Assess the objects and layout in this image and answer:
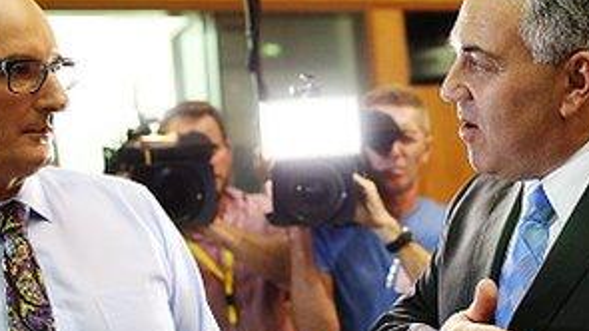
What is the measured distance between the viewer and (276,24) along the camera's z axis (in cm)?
495

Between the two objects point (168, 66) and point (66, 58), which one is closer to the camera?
point (66, 58)

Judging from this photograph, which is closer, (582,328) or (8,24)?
(582,328)

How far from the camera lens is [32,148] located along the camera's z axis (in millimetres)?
1753

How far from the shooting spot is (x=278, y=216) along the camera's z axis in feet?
8.83

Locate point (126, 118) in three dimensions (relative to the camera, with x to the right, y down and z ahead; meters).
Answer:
(-0.70, -0.19, 4.61)

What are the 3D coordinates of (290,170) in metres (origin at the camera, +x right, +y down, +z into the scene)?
(-0.01, 0.01, 2.67)

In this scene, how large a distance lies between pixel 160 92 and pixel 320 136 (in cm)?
213

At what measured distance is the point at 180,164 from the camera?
254 cm

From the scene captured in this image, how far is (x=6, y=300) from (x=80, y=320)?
0.38ft

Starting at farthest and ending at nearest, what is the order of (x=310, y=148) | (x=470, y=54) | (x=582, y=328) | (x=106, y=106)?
(x=106, y=106)
(x=310, y=148)
(x=470, y=54)
(x=582, y=328)

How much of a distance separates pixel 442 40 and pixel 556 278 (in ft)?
13.0

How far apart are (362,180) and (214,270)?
57 centimetres

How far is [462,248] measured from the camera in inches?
66.5

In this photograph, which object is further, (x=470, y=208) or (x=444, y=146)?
(x=444, y=146)

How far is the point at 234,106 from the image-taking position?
4.78m

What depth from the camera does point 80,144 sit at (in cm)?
447

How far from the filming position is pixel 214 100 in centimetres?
476

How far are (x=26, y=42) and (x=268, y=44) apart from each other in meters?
3.22

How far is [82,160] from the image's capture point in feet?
14.7

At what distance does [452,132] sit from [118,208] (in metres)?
3.46

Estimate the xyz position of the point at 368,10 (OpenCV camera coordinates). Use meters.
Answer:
(0.35, -0.72, 5.07)

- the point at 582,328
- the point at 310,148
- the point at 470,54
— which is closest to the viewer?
the point at 582,328
